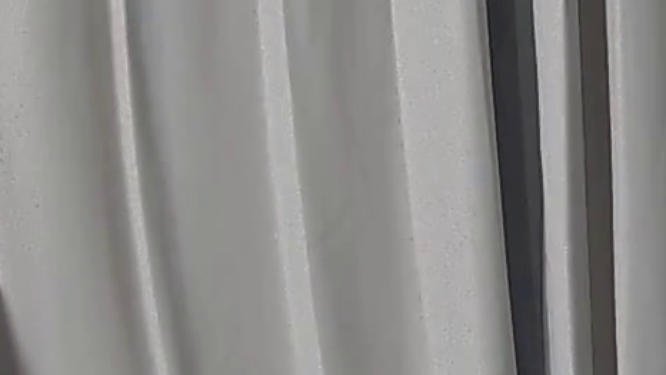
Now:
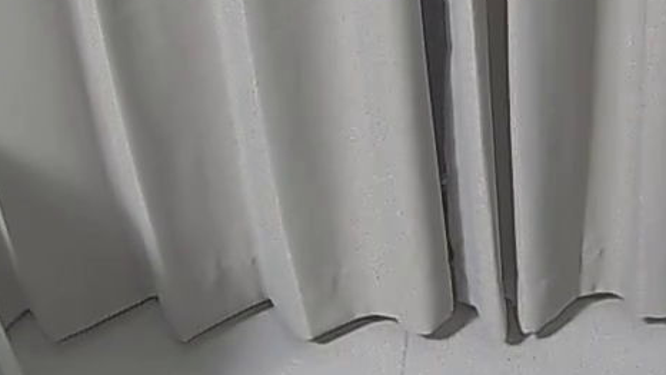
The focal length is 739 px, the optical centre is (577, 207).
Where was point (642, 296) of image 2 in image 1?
out of view
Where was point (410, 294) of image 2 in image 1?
out of view
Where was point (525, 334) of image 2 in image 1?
out of view
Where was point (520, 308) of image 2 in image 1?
out of view
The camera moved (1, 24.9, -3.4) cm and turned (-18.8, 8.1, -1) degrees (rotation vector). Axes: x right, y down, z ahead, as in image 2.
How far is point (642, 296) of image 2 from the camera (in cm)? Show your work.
Same point in image 1: out of view, so can't triangulate
Estimated depth ~ 105.1 cm
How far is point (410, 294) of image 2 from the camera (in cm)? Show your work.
Same point in image 1: out of view, so can't triangulate
Estimated depth ~ 100.8 cm
